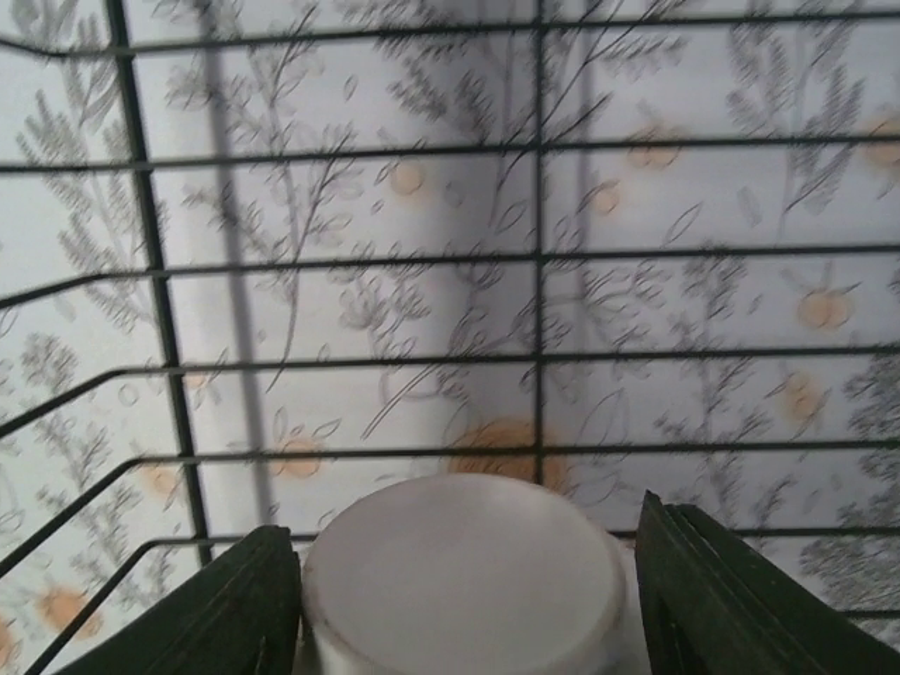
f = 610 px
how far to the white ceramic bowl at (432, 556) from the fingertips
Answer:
0.5 centimetres
